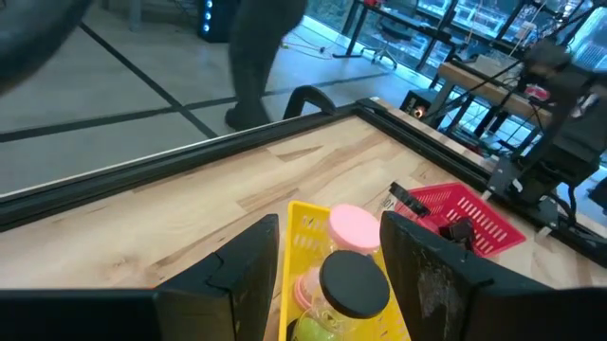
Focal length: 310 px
Give the straight-line distance between the black cylinder at (x=356, y=286) and the tool tip. -> 0.098 m
Say whether the arm needs to shift left or right to align with the pink cylinder at (x=353, y=225). -> right
remaining fingertip advance to the pink cylinder at (x=353, y=225)? -> 0.110 m
